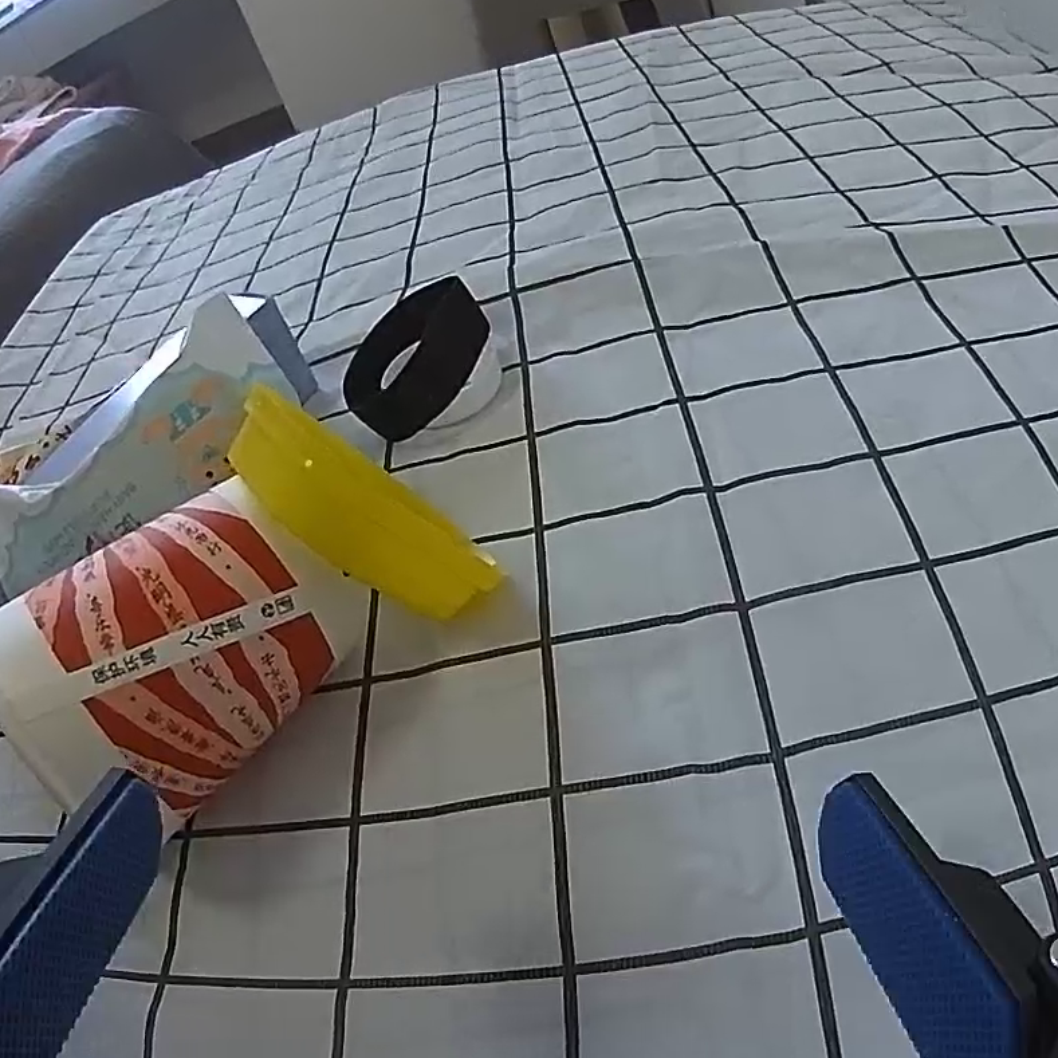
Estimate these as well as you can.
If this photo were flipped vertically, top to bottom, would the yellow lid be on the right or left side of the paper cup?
Right.
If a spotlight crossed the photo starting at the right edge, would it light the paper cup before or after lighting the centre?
After.
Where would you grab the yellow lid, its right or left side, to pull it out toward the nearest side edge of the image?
Left.
